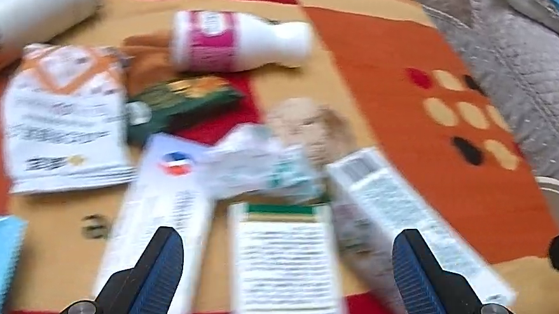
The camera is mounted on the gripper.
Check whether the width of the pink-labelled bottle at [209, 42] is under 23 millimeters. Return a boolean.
false
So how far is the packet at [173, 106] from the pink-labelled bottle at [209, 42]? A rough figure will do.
About 60 millimeters apart.
